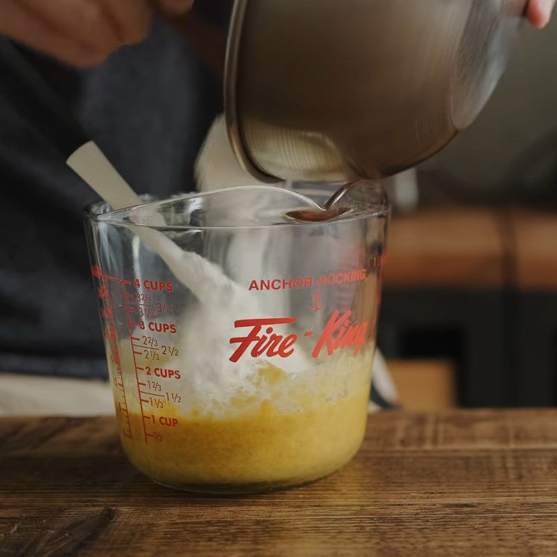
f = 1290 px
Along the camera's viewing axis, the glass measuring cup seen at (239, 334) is 619 mm out.
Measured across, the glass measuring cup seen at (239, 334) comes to 148 mm.
